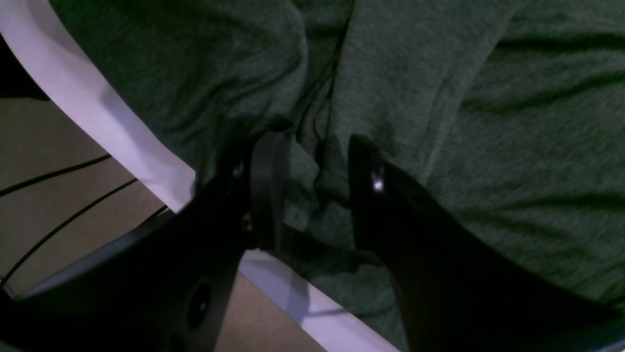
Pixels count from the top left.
Prompt: Which of pixel (x=58, y=225) and pixel (x=376, y=310) is at the greater distance from the camera?
Response: pixel (x=58, y=225)

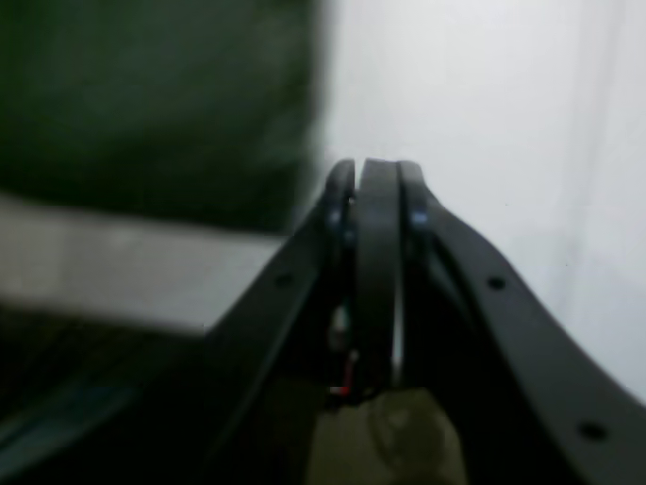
Prompt: Which of pixel (x=303, y=137) and pixel (x=171, y=282) is at the greater distance from the camera?
Response: pixel (x=171, y=282)

